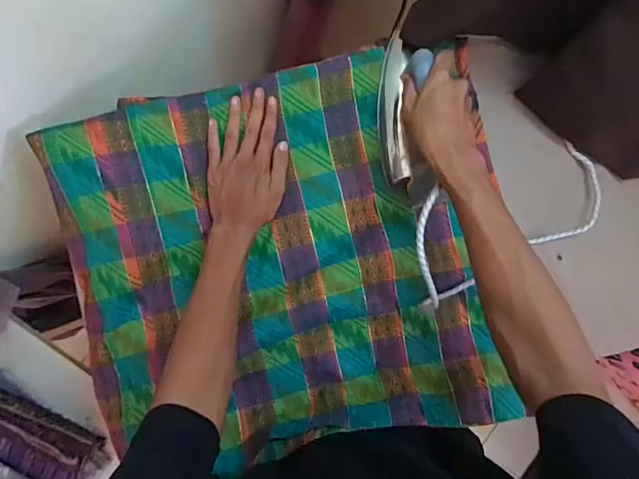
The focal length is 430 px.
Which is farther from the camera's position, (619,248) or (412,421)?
(619,248)

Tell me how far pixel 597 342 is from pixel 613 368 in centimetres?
31.9

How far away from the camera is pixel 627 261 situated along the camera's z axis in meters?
0.60

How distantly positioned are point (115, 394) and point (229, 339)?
221mm

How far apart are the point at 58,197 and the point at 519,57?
60.4cm

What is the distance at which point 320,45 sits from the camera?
993 millimetres

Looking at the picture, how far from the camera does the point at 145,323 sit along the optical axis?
56.5cm

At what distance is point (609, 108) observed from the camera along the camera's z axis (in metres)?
0.53

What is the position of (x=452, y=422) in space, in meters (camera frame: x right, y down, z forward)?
(0.163, 0.226, 0.520)

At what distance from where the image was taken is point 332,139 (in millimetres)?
581

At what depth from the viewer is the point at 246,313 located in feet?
1.87

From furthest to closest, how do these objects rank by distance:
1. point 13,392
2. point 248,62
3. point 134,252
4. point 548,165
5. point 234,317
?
point 248,62, point 13,392, point 548,165, point 134,252, point 234,317

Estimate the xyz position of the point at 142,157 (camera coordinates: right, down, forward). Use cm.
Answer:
(-21.7, -10.0, 54.6)

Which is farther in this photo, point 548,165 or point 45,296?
point 45,296

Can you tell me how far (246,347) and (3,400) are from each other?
0.38m

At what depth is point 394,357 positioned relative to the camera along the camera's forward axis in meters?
0.58

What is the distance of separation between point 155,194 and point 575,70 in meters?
0.54

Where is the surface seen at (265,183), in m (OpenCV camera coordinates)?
(-0.069, -0.072, 0.564)

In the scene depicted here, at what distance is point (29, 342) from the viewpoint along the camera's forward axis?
70.2cm

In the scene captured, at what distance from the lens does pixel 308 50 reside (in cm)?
99.7

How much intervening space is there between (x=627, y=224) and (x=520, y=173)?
169 millimetres

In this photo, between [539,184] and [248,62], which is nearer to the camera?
[539,184]

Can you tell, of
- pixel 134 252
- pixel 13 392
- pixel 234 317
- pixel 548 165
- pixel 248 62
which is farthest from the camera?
pixel 248 62
